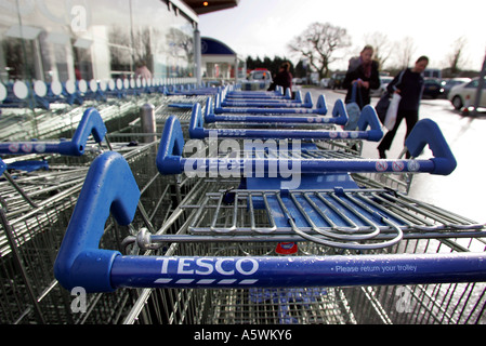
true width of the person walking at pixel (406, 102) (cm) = 48.5
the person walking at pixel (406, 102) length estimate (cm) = 159.2
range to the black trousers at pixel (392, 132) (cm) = 499.7
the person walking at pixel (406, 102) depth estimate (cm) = 489.5
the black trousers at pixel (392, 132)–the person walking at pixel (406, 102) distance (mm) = 471
